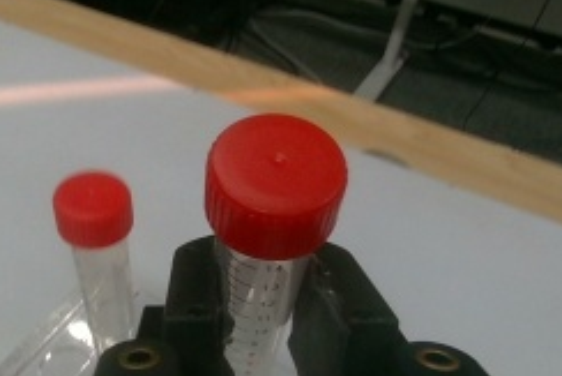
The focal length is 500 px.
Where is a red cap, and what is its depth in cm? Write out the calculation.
Location: (275, 167)
Edges: (266, 259), (284, 115)
Span in the image = √((284 − 266)² + (259 − 115)²) = 145 px
Physical span ≈ 1.8 cm
Distance = focal length × physical span ÷ span in the image = 500 × 1.8 ÷ 145 = 6.2 cm
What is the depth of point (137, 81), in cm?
39.9
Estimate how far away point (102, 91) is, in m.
0.388
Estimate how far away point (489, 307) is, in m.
0.271
